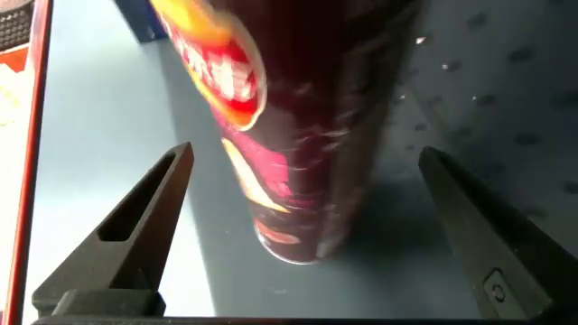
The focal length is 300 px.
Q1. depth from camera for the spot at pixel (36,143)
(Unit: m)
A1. roughly 0.293 metres

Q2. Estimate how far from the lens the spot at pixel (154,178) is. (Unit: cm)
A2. roughly 9.7 centimetres

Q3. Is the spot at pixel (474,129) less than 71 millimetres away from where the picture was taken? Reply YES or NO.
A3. NO

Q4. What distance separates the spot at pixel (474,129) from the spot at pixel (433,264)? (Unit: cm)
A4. roughly 10.5 centimetres

